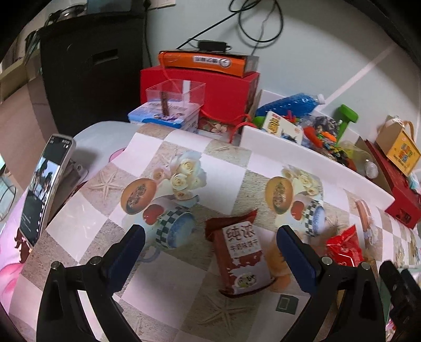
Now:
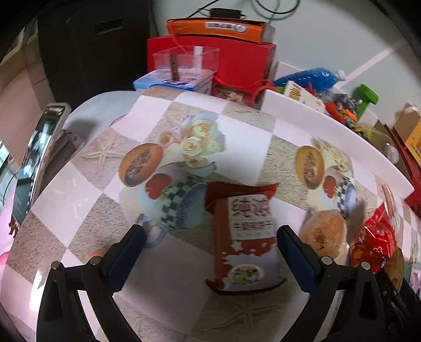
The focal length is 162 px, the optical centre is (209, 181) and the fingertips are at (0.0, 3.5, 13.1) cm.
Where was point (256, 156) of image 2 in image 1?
[232, 189]
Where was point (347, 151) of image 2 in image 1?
[319, 175]
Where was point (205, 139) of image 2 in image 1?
[190, 175]
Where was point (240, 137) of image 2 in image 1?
[218, 173]
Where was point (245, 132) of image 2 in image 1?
[223, 168]
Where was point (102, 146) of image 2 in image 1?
[105, 178]
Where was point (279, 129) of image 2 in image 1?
[252, 164]
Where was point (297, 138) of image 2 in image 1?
[268, 170]
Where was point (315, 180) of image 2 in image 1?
[284, 205]
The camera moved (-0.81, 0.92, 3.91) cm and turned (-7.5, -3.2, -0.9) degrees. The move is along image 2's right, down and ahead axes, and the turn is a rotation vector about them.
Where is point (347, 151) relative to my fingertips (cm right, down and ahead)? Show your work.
Same point in image 1: (319, 175)
Lens distortion: too large to triangulate
Depth by eye ≈ 18.0 cm
Right of the camera ≈ 21.4 cm
Down from the camera ≈ -4.5 cm
Offset = (right, down, depth) - fingertips = (21.4, -4.5, 18.0) - (0.0, 3.5, 13.1) = (21.4, -8.0, 4.9) cm
Would closing now pinch that exact spot? no
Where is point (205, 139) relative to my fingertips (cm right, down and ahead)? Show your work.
Same point in image 1: (190, 175)
Lens distortion: too large to triangulate
Depth by eye ≈ 16.0 cm
Right of the camera = (x - centre x) × depth / focal length = (205 - 209) × 16.0 / 162 = -0.4 cm
Down from the camera = (y - centre y) × depth / focal length = (139 - 181) × 16.0 / 162 = -4.1 cm
Offset = (right, down, depth) - fingertips = (-0.4, -4.1, 16.0) - (0.0, 3.5, 13.1) = (-0.4, -7.6, 2.9) cm
Would closing now pinch that exact spot? no
